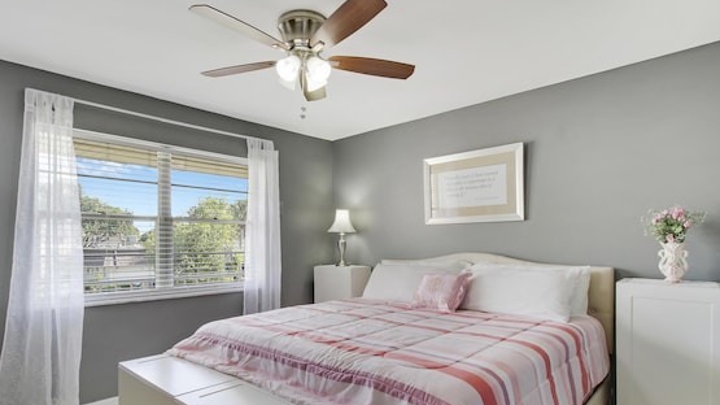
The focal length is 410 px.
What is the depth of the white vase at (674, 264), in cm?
234.0
